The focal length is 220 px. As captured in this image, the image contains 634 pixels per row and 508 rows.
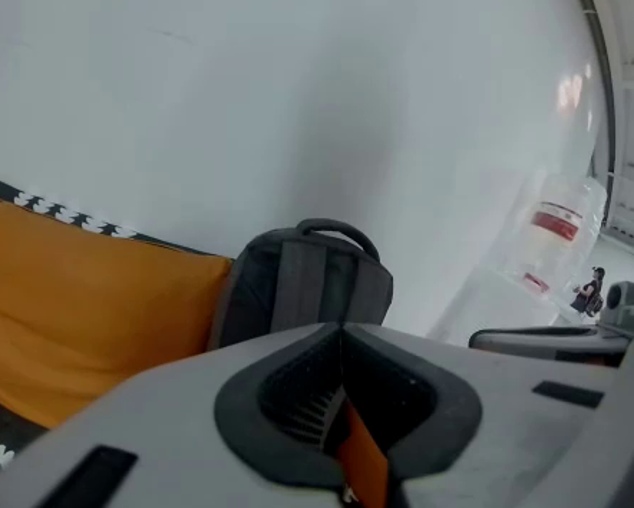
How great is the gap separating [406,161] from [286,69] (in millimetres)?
336

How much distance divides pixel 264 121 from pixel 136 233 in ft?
1.09

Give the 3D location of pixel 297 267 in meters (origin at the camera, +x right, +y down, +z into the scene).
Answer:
(-0.026, 0.019, 0.295)

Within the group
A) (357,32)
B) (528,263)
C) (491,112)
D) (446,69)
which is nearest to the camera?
(357,32)

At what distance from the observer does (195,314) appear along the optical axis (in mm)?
323

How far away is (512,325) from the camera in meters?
0.61

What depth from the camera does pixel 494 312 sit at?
2.249 ft

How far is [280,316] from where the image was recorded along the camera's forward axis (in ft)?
0.95

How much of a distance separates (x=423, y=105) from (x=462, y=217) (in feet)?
1.31

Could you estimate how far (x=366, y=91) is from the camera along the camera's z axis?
352mm

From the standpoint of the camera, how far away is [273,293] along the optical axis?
298mm

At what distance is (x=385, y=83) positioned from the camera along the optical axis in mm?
351

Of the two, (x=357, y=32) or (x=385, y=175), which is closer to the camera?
(x=357, y=32)

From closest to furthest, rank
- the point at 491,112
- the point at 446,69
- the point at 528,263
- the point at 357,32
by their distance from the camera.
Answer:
1. the point at 357,32
2. the point at 446,69
3. the point at 491,112
4. the point at 528,263

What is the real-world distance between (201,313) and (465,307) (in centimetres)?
95.2

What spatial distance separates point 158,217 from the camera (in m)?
0.37

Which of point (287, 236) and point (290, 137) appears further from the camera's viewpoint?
point (290, 137)

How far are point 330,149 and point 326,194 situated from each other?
0.09m

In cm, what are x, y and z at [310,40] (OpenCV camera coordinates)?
(-2.2, -37.5, 27.8)

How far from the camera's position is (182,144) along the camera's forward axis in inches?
12.55

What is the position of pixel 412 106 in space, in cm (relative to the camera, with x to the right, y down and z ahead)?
(21.3, -33.0, 39.2)

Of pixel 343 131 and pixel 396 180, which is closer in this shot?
pixel 343 131

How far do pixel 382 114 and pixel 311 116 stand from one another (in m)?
0.16
